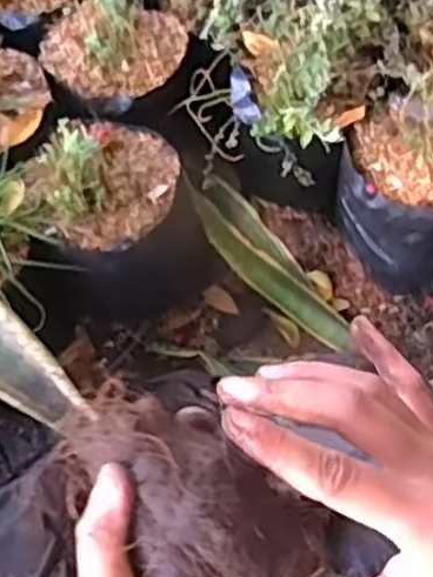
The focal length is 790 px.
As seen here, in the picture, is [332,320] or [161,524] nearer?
[161,524]

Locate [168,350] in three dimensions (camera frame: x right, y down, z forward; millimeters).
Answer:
(-47, 65, 850)

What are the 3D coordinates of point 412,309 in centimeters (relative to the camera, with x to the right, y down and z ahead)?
(21.3, 2.3, 84.2)

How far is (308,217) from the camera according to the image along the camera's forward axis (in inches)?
34.62

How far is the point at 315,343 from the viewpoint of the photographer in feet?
2.723

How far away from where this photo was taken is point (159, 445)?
0.297m

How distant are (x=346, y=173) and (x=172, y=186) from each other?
0.549ft

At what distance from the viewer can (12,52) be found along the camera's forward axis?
841 mm

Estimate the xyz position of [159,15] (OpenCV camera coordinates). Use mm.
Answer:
(-58, -291, 859)

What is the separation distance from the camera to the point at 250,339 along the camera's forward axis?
0.860 metres

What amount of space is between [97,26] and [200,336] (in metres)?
0.336

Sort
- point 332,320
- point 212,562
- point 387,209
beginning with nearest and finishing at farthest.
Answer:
point 212,562 → point 387,209 → point 332,320

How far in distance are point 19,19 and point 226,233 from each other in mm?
324

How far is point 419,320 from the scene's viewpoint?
836mm

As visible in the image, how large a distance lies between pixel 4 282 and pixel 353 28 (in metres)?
0.396

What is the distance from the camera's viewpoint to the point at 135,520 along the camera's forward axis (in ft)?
0.962

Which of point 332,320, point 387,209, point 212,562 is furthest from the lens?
point 332,320

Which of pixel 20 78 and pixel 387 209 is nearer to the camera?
pixel 387 209

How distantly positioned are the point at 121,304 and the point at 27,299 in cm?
16.0

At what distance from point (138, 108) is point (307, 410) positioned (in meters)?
0.605

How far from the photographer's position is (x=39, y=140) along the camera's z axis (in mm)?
762

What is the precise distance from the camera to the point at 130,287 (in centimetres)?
87.7
